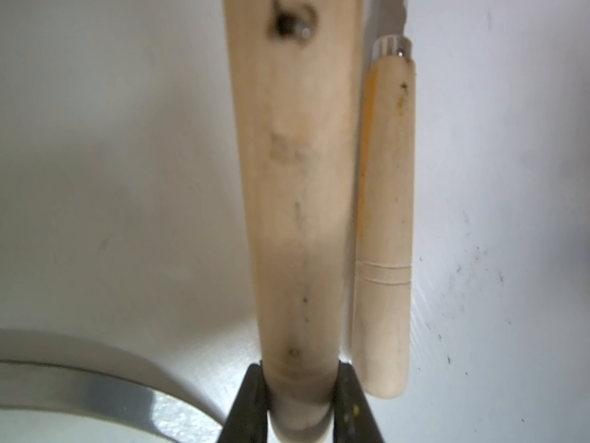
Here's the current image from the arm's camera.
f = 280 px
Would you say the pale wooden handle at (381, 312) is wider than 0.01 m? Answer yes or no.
Yes.
